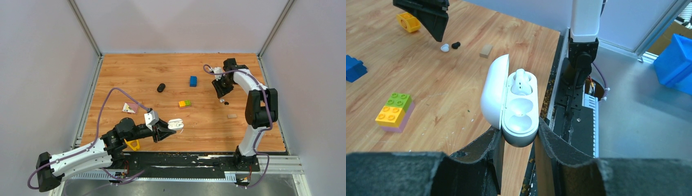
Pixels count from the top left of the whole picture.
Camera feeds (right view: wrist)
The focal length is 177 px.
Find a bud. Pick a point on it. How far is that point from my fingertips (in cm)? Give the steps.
Where the fingertips would meet: pixel (520, 120), depth: about 14.9 cm
Bud: pixel (521, 79), depth: about 12.9 cm
Ahead = object depth - fingertip depth = 12.9 - 14.9 = -2.0 cm
Right of the fingertips: about 0.1 cm
Down from the fingertips: about -3.2 cm
Distance = sqrt(ahead^2 + right^2 + down^2) = sqrt((-2.0)^2 + 0.1^2 + (-3.2)^2) = 3.8 cm
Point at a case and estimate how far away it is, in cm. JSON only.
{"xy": [517, 102], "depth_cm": 12.2}
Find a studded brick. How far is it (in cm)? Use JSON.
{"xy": [394, 110], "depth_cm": 31.0}
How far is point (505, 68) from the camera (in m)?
0.117
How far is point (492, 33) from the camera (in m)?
0.586
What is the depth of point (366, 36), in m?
0.466
